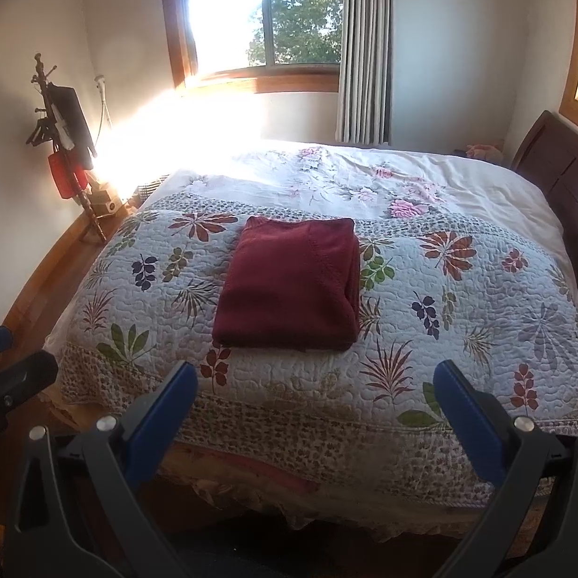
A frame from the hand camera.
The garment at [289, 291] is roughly 0.233 m across.
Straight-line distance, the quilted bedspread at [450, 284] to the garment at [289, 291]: 0.367 m.
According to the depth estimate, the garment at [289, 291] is 0.462 m from the camera.
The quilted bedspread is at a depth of 0.592 m.
